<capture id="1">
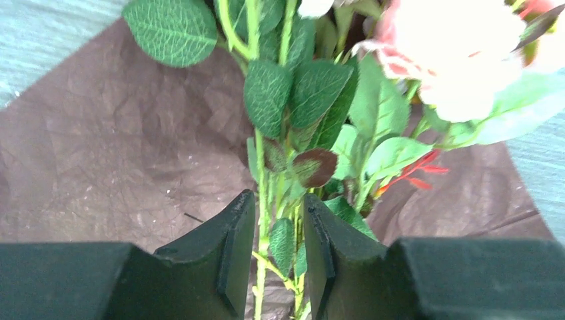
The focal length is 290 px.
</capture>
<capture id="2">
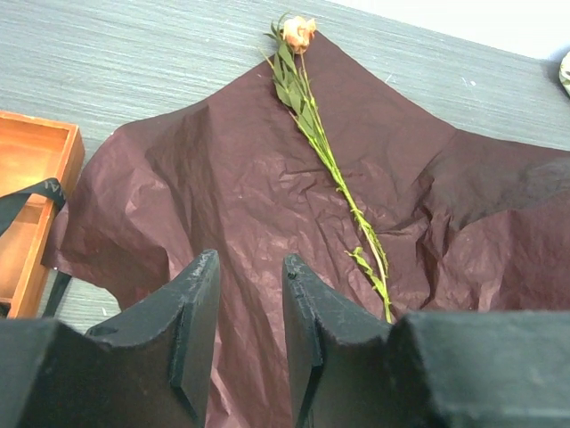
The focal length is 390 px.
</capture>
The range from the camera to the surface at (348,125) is 530 millimeters.
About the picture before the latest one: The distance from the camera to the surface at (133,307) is 34 millimeters.
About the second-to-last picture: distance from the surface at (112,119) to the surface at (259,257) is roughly 118 millimeters
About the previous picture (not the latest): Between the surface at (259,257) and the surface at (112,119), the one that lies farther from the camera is the surface at (259,257).
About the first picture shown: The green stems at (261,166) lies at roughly 156 millimeters from the camera.
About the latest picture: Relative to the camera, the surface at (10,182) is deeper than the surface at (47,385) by 327 millimeters.
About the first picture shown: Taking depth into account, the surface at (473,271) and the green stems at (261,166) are 129 millimeters apart.
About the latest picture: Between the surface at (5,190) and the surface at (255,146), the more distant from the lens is the surface at (255,146).
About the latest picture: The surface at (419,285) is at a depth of 431 millimeters.
